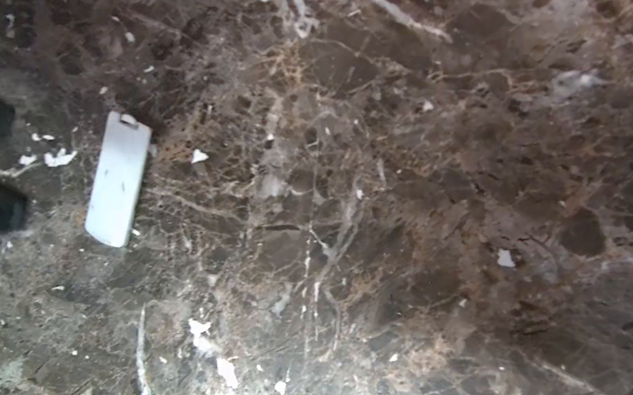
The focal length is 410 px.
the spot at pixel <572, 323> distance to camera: 5.9 inches
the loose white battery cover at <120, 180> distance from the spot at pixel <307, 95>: 4.0 inches
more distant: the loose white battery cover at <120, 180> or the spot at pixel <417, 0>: The loose white battery cover at <120, 180>
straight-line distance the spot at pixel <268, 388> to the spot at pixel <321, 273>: 2.3 inches
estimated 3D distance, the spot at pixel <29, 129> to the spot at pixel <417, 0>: 8.5 inches
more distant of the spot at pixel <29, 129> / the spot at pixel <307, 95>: The spot at pixel <29, 129>
